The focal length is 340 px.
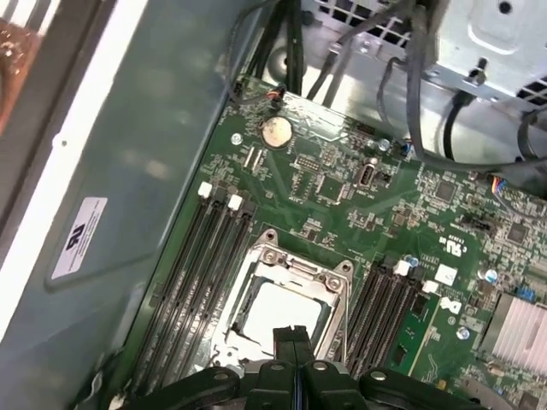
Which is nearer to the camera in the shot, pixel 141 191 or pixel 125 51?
pixel 125 51

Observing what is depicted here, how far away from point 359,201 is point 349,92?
8.1cm

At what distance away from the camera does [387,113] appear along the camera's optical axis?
0.246 m

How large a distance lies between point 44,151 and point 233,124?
16.1cm

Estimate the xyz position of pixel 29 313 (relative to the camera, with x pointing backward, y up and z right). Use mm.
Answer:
(-106, -33, -76)

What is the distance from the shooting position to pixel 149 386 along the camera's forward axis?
0.225 m

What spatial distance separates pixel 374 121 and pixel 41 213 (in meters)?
0.220

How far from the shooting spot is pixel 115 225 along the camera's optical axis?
0.144 meters

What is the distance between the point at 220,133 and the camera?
0.231m

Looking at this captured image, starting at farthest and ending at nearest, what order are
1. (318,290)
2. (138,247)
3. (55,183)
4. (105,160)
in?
(318,290), (138,247), (105,160), (55,183)

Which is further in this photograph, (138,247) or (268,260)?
(268,260)

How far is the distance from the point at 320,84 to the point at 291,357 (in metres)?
0.188

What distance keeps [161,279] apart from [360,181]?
0.148m

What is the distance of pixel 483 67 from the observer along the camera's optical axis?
151 mm

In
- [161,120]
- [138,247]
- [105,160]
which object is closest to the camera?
[105,160]

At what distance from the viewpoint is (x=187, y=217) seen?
23.0cm

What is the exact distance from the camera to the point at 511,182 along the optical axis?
9.53 inches

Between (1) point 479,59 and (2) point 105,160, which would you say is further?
(1) point 479,59

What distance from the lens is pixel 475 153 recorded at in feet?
0.807

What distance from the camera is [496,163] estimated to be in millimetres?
246

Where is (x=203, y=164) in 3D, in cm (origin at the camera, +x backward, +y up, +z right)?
(-23.1, 3.0, -4.6)

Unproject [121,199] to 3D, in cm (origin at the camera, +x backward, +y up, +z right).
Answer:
(-13.9, 0.4, -6.2)

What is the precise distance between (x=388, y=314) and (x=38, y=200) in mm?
211
